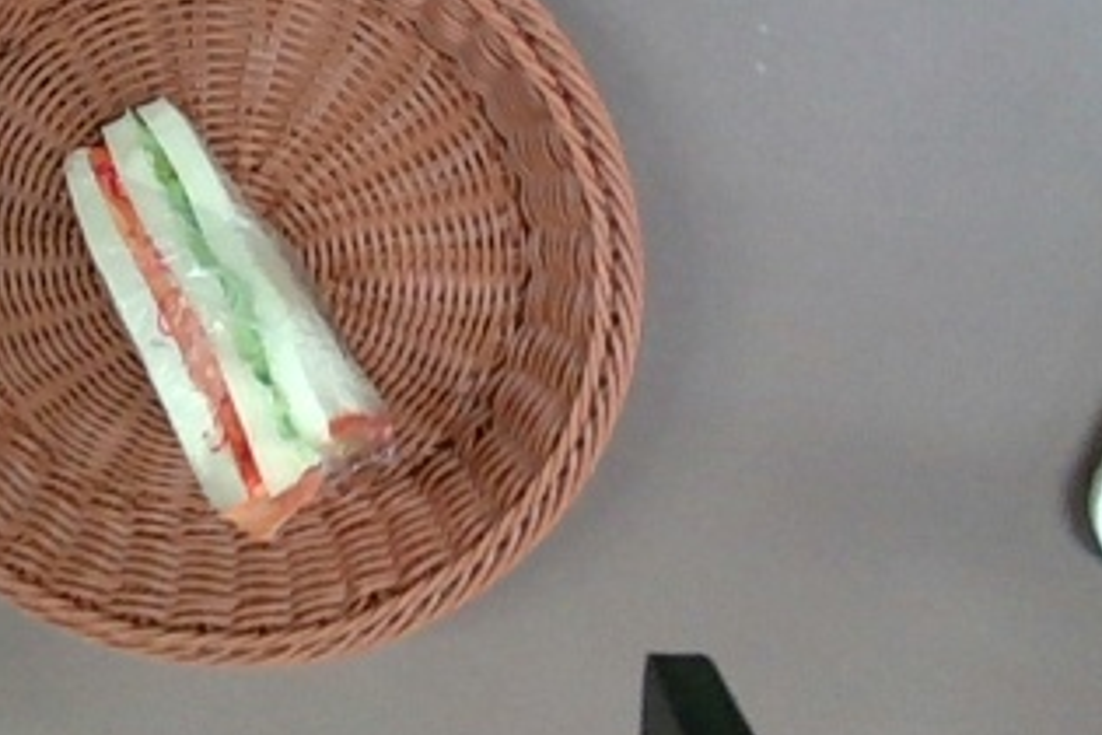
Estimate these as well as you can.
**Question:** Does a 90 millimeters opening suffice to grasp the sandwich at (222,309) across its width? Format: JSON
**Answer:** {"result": true}

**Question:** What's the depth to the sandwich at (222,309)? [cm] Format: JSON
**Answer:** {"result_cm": 42.8}

